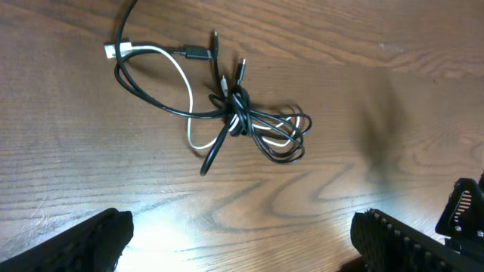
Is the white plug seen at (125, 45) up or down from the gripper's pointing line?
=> Up.
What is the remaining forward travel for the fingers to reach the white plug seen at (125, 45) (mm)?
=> Approximately 197mm.
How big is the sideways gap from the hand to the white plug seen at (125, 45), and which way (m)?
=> Left: 0.123m.
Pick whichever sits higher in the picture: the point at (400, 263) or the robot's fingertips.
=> The robot's fingertips.
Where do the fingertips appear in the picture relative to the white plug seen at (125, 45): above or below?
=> Below.
